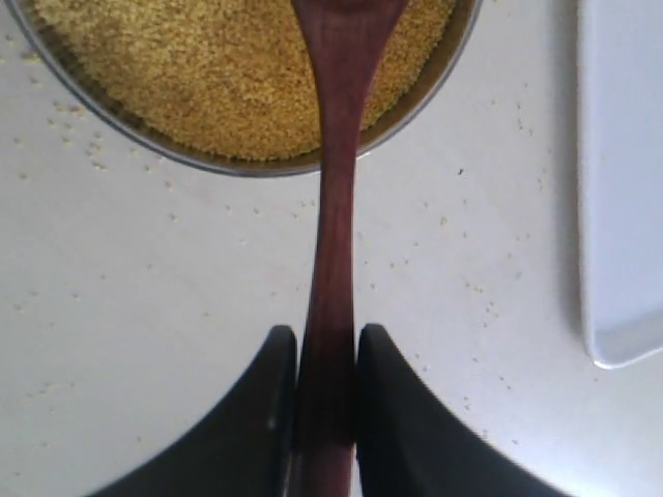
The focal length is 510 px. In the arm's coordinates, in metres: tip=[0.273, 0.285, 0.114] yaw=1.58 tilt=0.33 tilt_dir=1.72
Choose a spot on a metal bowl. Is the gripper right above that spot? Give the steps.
Metal bowl: at (49, 46)
Spot straight below the gripper: (238, 217)
Offset right in the image ≈ -0.057 m
Offset up in the image ≈ 0.069 m
Image right, in the arm's axes = (cos(yaw), sin(yaw)) = (cos(1.58), sin(1.58)) = (-0.009, 1.000)
Image up, in the arm's axes = (-sin(yaw), cos(yaw)) = (-1.000, -0.009)
Move = offset right · image right + offset up · image up = -0.057 · (-0.009, 1.000) + 0.069 · (-1.000, -0.009) = (-0.068, -0.058) m
New position = tip + move = (0.273, 0.285) + (-0.068, -0.058) = (0.205, 0.227) m
Length of the move = √((-0.068)² + (-0.058)²) = 0.089 m
Lined up (within 0.02 m)? 0.089 ≥ 0.02, so no
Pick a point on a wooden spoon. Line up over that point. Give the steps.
Wooden spoon: at (346, 31)
Spot straight below the gripper: (238, 217)
Offset right in the image ≈ 0.005 m
Offset up in the image ≈ 0.073 m
Image right, in the arm's axes = (cos(yaw), sin(yaw)) = (cos(1.58), sin(1.58)) = (-0.009, 1.000)
Image up, in the arm's axes = (-sin(yaw), cos(yaw)) = (-1.000, -0.009)
Move = offset right · image right + offset up · image up = 0.005 · (-0.009, 1.000) + 0.073 · (-1.000, -0.009) = (-0.073, 0.004) m
New position = tip + move = (0.273, 0.285) + (-0.073, 0.004) = (0.200, 0.289) m
Length of the move = √((-0.073)² + 0.004²) = 0.073 m
Lined up already (within 0.02 m)? 0.073 ≥ 0.02, so no
